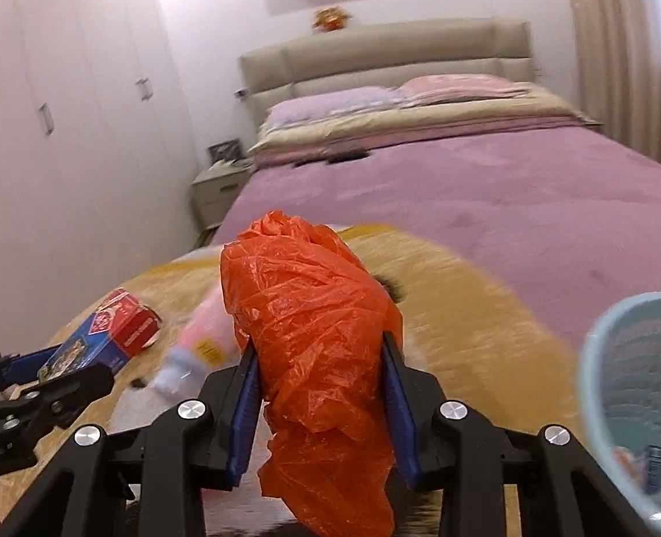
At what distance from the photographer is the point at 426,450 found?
0.07 m

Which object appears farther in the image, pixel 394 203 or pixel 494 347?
pixel 394 203

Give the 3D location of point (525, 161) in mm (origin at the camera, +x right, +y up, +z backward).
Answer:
(701, 380, -1099)

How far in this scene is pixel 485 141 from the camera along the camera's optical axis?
1.37 metres

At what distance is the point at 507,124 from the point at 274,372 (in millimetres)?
1775

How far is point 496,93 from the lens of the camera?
1.50 metres

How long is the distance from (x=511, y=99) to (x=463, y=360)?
1741 mm

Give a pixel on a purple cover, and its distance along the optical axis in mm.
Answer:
(498, 206), 849 mm

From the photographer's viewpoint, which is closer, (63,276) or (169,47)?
(63,276)

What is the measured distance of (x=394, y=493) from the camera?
0.579 ft

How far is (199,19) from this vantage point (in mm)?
1855

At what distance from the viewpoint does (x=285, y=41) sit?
6.190 ft

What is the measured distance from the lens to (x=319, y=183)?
4.147ft

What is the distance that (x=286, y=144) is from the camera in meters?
1.55

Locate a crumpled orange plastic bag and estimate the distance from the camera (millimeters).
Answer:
(319, 345), 94 millimeters

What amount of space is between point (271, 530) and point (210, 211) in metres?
2.25

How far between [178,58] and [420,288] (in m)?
2.51

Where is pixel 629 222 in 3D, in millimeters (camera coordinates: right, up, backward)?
(754, 107, -654)

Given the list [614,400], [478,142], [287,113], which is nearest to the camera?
[614,400]
